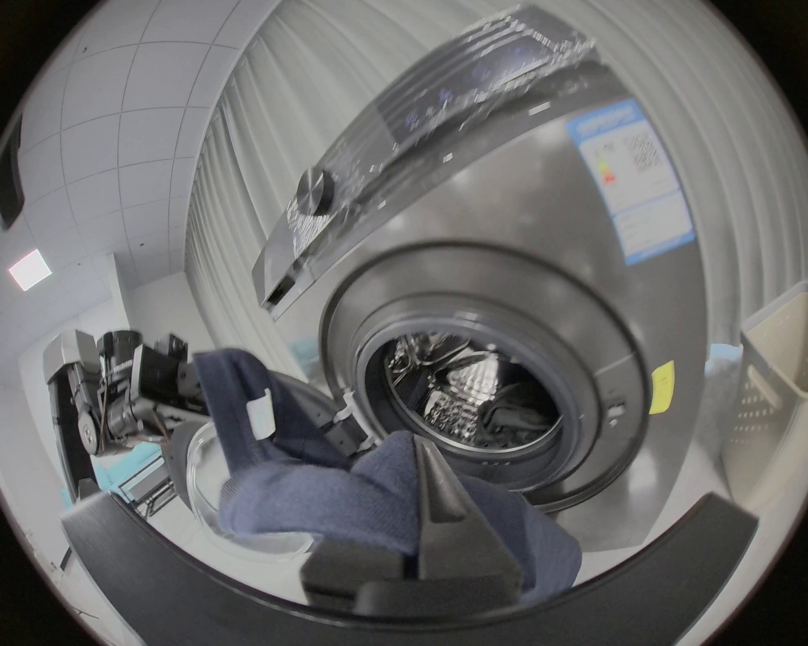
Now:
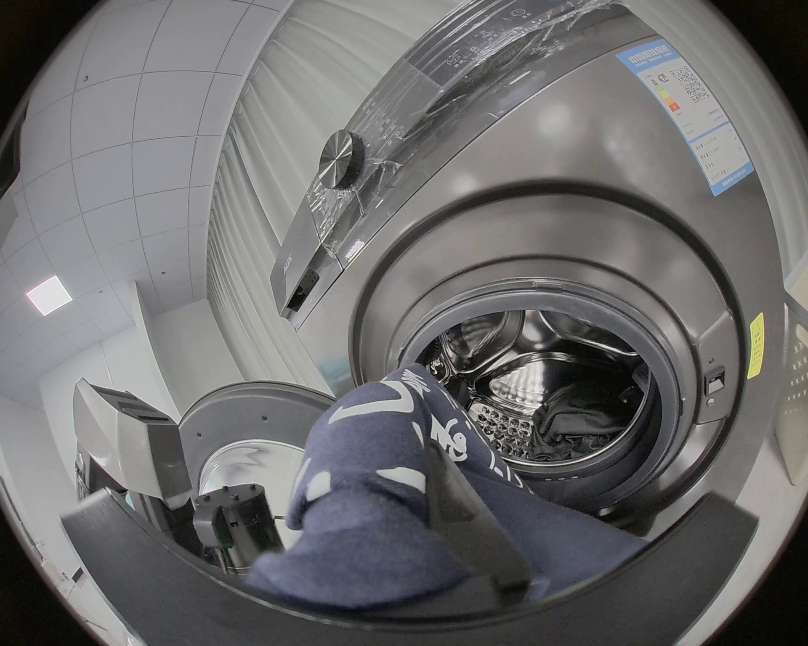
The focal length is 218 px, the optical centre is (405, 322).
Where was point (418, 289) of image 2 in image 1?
[375, 303]
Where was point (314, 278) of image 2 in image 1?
[291, 282]
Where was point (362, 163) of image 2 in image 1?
[332, 198]
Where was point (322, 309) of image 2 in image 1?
[298, 308]
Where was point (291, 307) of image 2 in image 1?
[270, 301]
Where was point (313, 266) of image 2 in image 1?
[290, 273]
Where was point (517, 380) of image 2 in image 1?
[474, 373]
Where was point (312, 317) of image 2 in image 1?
[288, 312]
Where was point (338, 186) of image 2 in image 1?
[313, 214]
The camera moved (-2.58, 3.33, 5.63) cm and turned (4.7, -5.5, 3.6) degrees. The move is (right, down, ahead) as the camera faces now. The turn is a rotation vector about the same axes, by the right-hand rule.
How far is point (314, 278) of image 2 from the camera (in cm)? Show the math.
Match in image 1: (291, 282)
Lens distortion: too large to triangulate
Estimated depth ≈ 28.1 cm
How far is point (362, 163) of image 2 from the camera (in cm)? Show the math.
Match in image 1: (332, 198)
Lens distortion: too large to triangulate
Estimated depth ≈ 16.8 cm
